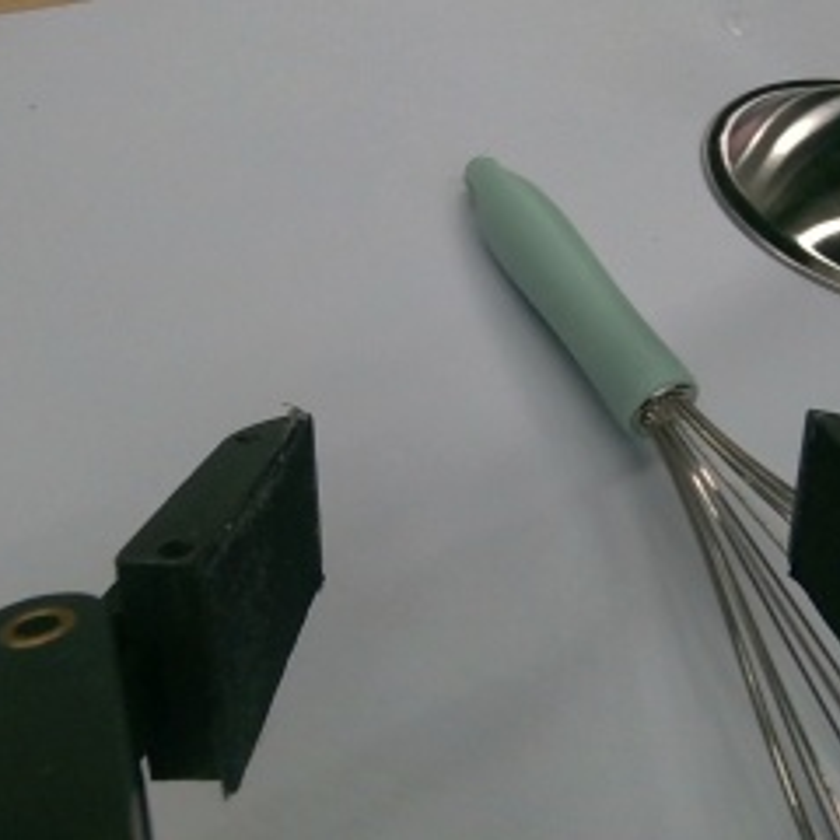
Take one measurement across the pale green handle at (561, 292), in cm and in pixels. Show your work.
Physical size ~ 2.1 cm
Edge pixels: (541, 309), (598, 263)
Apparent size = sqrt((598 - 541)**2 + (309 - 263)**2) = 73 px
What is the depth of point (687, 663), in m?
0.17
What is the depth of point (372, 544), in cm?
18.7
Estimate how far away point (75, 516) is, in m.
0.19
